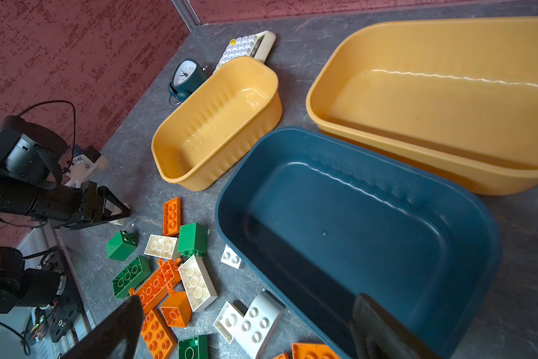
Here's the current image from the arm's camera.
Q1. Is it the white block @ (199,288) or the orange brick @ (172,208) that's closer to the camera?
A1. The white block

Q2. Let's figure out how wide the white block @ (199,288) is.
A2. 1.6in

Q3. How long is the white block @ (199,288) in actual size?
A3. 2.7in

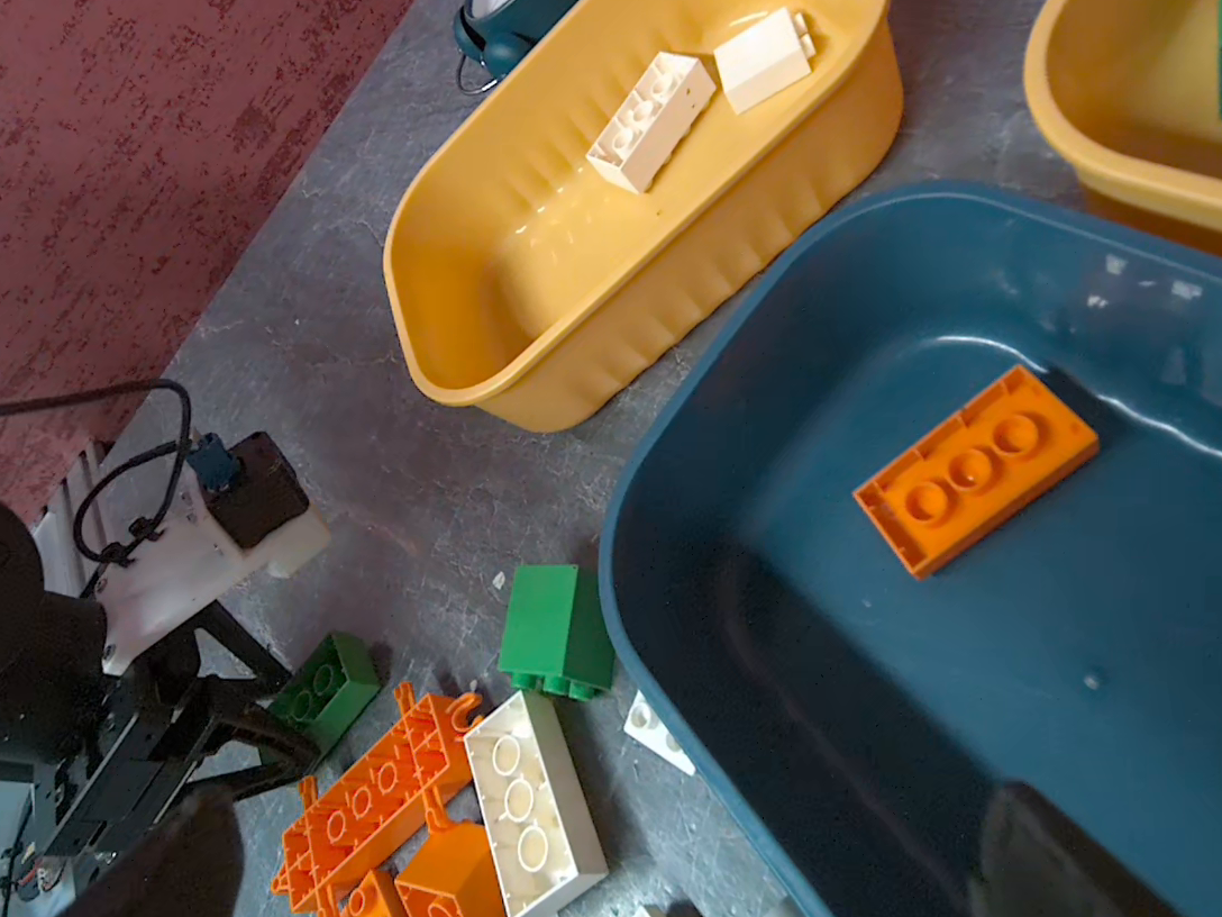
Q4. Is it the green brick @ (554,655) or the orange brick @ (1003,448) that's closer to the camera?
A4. The orange brick

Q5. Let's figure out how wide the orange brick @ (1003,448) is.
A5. 1.3in

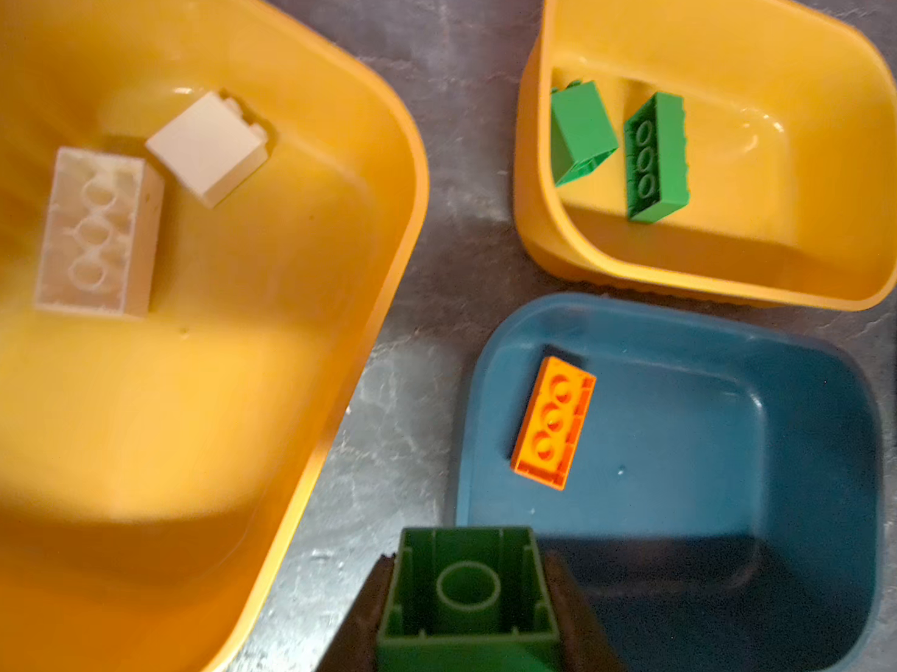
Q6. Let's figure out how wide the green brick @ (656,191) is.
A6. 1.4in

